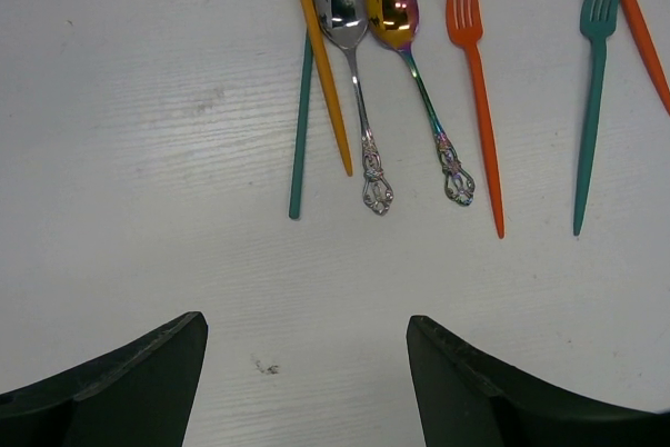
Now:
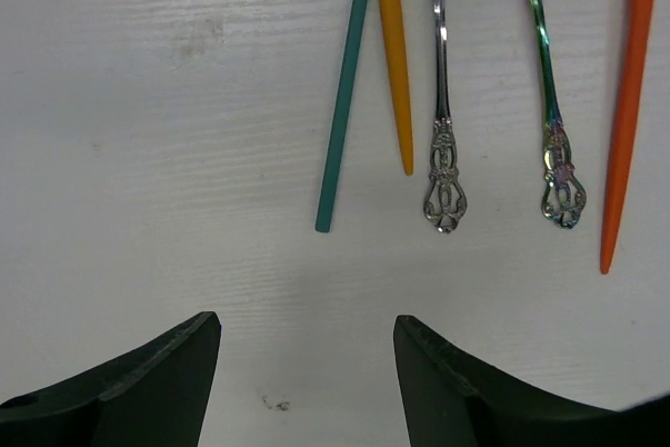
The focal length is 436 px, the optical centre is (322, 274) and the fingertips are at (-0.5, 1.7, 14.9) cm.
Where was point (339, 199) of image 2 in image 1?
[304, 195]
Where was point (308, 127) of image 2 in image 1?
[279, 151]
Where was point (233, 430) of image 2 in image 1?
[232, 395]
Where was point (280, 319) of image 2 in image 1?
[267, 290]
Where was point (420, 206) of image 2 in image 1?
[361, 196]
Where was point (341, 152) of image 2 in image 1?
[303, 164]
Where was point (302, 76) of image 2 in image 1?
[274, 119]
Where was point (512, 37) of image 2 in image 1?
[402, 86]
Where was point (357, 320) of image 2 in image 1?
[327, 287]
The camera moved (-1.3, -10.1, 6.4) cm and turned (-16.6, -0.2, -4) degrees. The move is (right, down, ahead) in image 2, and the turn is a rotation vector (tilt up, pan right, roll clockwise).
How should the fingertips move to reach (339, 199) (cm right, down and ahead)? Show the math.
In image 1: (304, 195)
Lens distortion: small
Without the rotation = (304, 195) rotated by (16.6, 0.2, 4) degrees = (315, 52)
Disparity in y = 52 - 199 = -147 px
Pixels from centre = 52 - 274 = -222 px
Depth = (focal length × move down - pixels from centre × move ahead) / disparity = (436 × (-10.1) - (-222) × 6.4) / (-147) = (-4403.6 - (-1420.8)) / (-147) = -2982.8 / (-147) = 20.3 cm
Right of the camera = (x - centre x) × depth / focal length = (339 - 322) × 20.3 / 436 = 0.8 cm
Down from the camera = (y - centre y) × depth / focal length = (199 - 274) × 20.3 / 436 = -3.5 cm
Offset = (right, down, depth) - fingertips = (0.8, -3.5, 20.3) - (-0.5, 1.7, 14.9) = (1.3, -5.2, 5.4) cm
Would the fingertips close on that exact spot? no
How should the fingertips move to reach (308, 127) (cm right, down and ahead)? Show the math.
In image 1: (279, 151)
Lens distortion: small
Without the rotation = (279, 151) rotated by (16.6, 0.2, 4) degrees = (289, -5)
Disparity in y = -5 - 127 = -132 px
Pixels from centre = -5 - 274 = -279 px
Depth = (focal length × move down - pixels from centre × move ahead) / disparity = (436 × (-10.1) - (-279) × 6.4) / (-132) = (-4403.6 - (-1785.6)) / (-132) = -2618 / (-132) = 19.8 cm
Right of the camera = (x - centre x) × depth / focal length = (308 - 322) × 19.8 / 436 = -0.6 cm
Down from the camera = (y - centre y) × depth / focal length = (127 - 274) × 19.8 / 436 = -6.7 cm
Offset = (right, down, depth) - fingertips = (-0.6, -6.7, 19.8) - (-0.5, 1.7, 14.9) = (-0.1, -8.4, 4.9) cm
Would the fingertips close on that exact spot? no
